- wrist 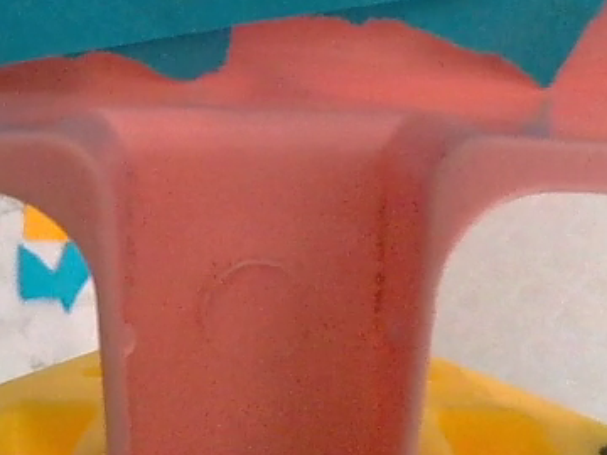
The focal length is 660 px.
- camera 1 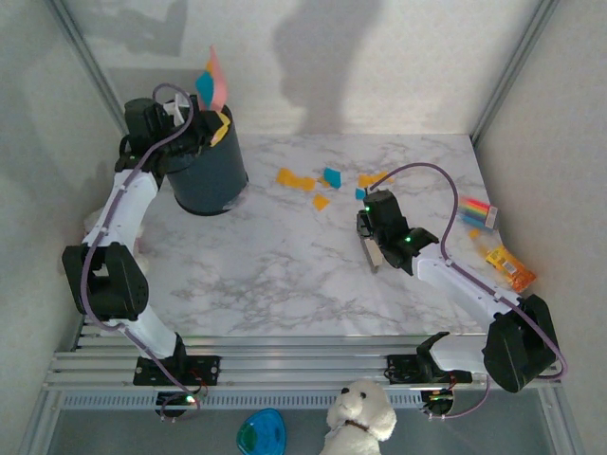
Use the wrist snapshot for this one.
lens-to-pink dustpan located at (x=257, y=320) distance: 57 millimetres
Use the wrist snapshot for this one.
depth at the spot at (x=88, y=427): 74 millimetres
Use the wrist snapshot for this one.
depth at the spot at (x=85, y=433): 69 millimetres
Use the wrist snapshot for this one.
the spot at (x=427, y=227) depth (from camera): 54 millimetres
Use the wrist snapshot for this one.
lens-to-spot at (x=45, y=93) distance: 64 millimetres
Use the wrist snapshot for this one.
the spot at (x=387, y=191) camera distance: 55 millimetres
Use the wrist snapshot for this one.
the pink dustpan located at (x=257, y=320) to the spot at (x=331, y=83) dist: 25 millimetres
